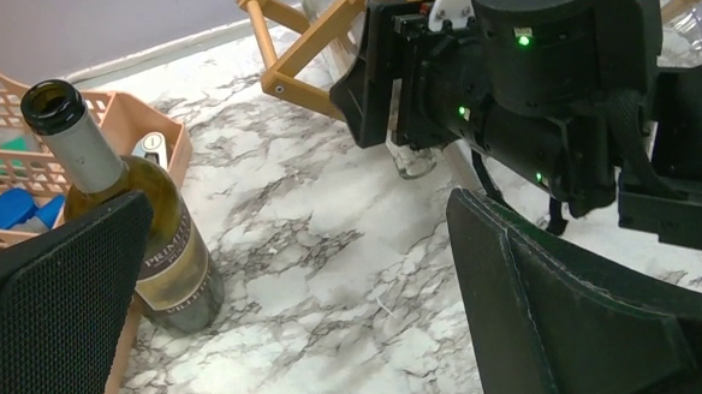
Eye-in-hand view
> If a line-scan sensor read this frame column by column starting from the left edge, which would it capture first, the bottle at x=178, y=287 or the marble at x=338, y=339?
The bottle
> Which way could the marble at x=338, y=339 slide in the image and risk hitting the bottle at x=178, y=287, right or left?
Left
